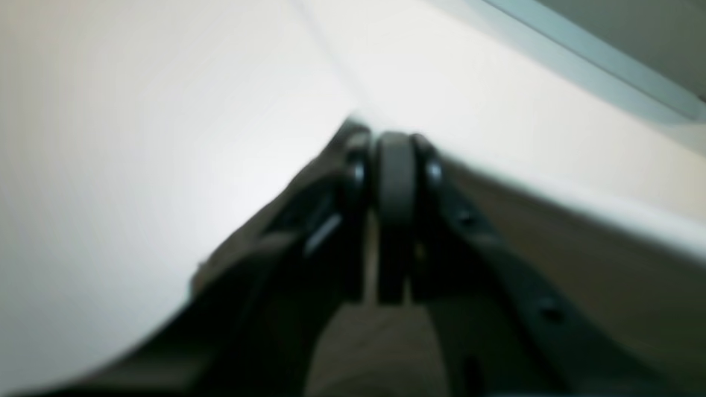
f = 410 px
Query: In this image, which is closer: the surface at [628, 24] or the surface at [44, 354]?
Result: the surface at [44, 354]
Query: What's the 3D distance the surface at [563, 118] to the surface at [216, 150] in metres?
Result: 0.403 m
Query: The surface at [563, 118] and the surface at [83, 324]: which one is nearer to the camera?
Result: the surface at [83, 324]
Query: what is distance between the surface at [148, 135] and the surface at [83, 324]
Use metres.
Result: 0.138 m
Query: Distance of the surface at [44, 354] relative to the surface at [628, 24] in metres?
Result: 0.752 m
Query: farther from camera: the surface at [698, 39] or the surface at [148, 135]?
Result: the surface at [698, 39]
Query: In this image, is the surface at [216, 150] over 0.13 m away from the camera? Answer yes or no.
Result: yes
